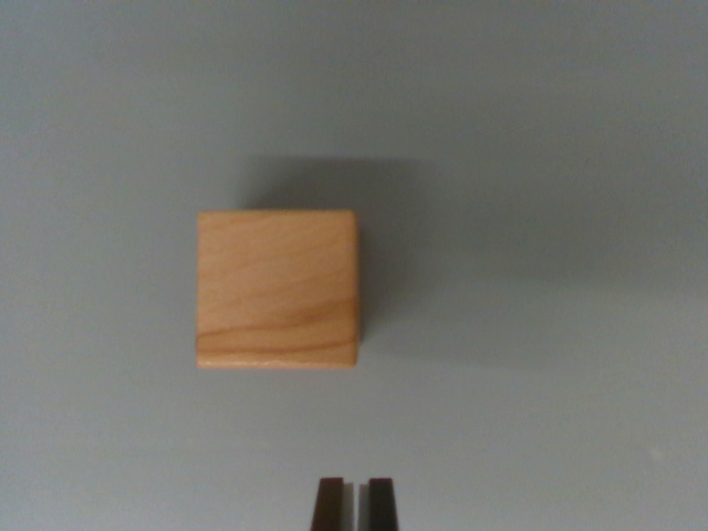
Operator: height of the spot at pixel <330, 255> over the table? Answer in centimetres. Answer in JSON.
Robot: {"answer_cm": 4.3}
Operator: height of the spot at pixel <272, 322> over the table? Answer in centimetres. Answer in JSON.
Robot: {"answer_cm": 4.3}
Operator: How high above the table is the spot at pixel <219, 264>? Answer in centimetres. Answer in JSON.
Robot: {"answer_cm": 4.3}
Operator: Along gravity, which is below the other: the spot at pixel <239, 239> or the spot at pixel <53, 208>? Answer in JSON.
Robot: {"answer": "spot at pixel <53, 208>"}
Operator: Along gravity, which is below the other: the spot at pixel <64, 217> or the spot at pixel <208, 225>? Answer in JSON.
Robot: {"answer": "spot at pixel <64, 217>"}
